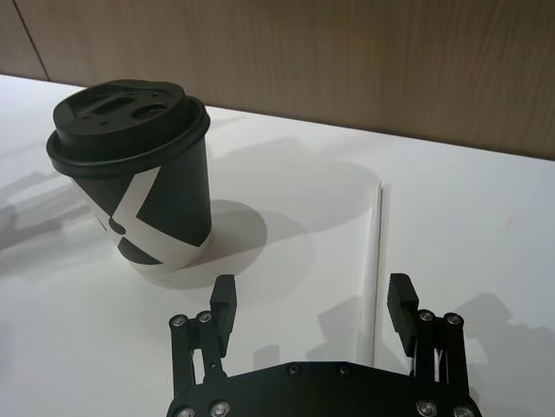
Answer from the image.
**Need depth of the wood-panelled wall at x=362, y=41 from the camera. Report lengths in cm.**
34.0 cm or so.

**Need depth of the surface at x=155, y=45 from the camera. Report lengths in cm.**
46.4 cm or so.

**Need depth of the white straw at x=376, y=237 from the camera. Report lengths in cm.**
26.5 cm or so.

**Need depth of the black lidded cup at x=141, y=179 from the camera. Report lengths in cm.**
19.5 cm or so.

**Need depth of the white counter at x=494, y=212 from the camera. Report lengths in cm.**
27.4 cm or so.

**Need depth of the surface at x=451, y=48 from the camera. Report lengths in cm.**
30.9 cm or so.

